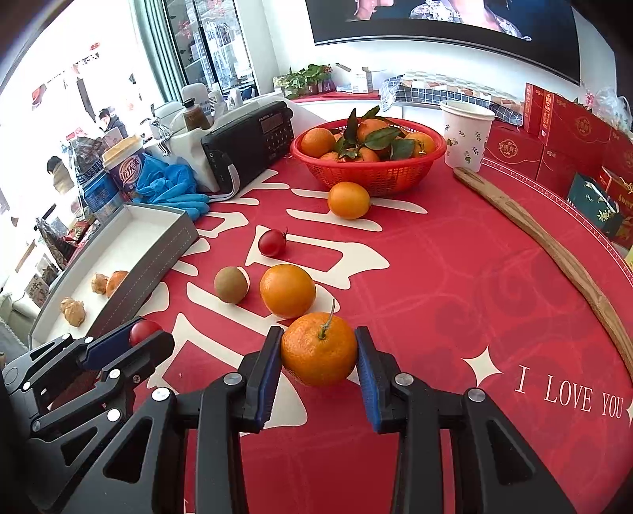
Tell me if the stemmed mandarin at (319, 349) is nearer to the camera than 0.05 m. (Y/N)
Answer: N
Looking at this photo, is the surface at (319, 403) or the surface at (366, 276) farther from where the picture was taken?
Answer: The surface at (366, 276)
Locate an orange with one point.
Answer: (288, 291)
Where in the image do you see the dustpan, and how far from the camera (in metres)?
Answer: Not visible
